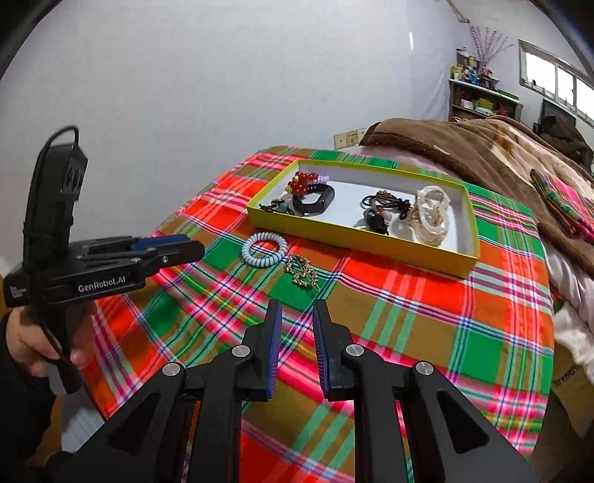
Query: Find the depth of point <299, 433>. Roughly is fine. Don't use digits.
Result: Thirteen centimetres.
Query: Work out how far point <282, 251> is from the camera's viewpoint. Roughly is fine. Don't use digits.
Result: Twenty-five centimetres.
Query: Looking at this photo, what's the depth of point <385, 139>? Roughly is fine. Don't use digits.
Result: Forty-seven centimetres.
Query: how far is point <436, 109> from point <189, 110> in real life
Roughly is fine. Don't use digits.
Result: One hundred ninety-two centimetres.
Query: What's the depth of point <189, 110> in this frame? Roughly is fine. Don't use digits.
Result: Seventy centimetres.
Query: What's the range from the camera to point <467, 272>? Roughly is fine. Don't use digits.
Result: Nineteen centimetres.
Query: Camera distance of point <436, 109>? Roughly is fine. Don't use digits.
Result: One hundred forty-three centimetres.
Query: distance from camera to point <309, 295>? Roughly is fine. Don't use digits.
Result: Twenty-two centimetres.
